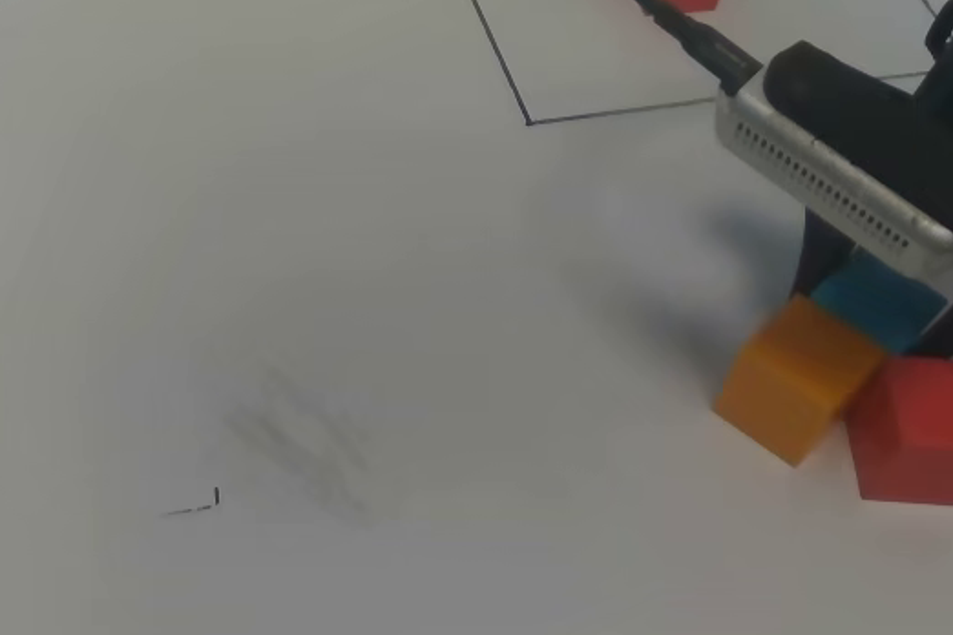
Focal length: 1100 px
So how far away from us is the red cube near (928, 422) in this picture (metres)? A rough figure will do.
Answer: approx. 0.38 m
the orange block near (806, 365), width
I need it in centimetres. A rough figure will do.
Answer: approx. 5 cm
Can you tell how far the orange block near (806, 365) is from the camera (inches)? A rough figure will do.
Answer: approx. 15 in
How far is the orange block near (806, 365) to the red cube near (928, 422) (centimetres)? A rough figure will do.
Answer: approx. 4 cm
